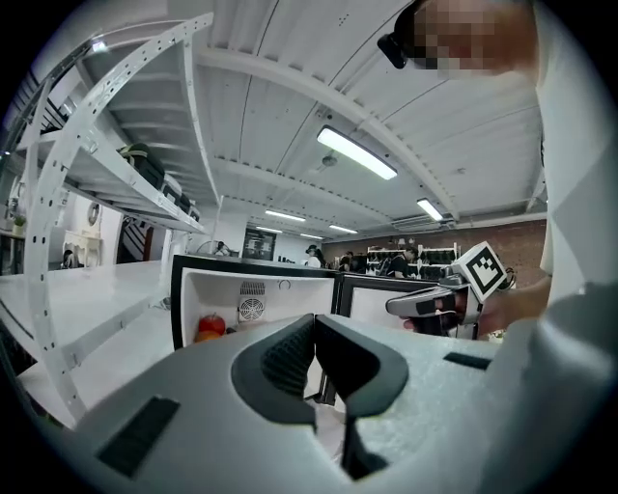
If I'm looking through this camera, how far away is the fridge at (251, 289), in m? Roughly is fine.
0.5 meters

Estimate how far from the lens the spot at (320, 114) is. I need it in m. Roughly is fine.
1.3 meters

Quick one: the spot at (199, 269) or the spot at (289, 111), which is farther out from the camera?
The spot at (289, 111)

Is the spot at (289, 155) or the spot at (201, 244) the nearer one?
The spot at (289, 155)

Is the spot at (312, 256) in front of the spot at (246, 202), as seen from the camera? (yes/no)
Yes

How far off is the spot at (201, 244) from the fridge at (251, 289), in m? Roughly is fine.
4.8 meters

